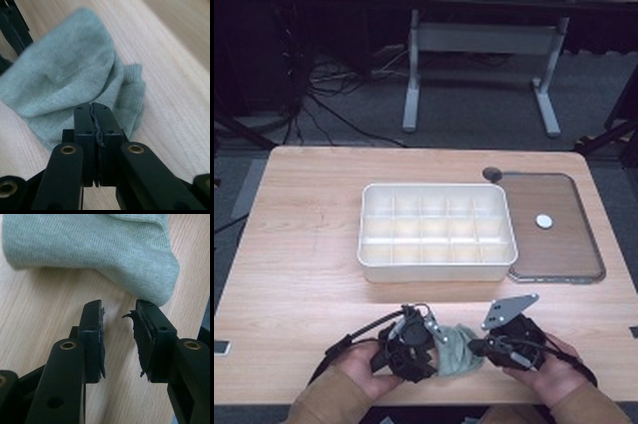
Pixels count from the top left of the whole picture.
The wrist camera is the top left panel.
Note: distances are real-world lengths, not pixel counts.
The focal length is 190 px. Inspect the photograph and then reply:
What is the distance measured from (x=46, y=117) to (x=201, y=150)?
0.337ft

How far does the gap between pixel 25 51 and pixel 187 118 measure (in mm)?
117

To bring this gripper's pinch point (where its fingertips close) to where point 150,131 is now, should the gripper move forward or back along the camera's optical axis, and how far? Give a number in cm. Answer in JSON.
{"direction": "forward", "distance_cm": 2.4}

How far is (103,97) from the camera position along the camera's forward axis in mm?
109

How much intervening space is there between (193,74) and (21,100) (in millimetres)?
124

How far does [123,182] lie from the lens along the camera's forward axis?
2.63 inches

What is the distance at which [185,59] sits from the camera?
0.155 m

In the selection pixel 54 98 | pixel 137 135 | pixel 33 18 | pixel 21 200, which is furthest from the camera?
pixel 33 18

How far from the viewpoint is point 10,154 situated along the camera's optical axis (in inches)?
4.93

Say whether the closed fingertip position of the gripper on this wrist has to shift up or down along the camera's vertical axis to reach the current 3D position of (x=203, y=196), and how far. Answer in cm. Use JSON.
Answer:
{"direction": "down", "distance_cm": 1.8}

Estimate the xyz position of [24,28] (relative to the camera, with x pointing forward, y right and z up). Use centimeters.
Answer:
(12.5, -5.6, 5.3)

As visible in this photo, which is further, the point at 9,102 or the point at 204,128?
the point at 204,128

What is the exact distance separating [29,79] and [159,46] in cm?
10.4

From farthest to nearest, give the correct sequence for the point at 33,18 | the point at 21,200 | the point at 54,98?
the point at 33,18 > the point at 54,98 > the point at 21,200

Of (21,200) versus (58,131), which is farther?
(58,131)

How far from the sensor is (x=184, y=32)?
0.531ft

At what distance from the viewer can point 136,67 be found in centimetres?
14.0

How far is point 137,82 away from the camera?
0.444 feet

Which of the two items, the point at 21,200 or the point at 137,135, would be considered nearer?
the point at 21,200

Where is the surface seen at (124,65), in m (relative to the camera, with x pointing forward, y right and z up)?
(0.142, 0.014, 0.029)

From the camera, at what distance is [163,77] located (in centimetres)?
14.9

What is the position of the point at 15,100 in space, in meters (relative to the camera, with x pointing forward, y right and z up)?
(0.113, -0.056, 0.003)

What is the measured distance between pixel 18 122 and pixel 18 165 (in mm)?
31

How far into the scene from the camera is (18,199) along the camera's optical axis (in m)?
0.046

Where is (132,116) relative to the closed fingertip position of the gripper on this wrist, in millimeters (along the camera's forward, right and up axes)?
(10, 26, -1)

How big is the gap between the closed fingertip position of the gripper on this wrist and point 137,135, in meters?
0.040

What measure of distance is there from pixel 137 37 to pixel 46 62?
0.263ft
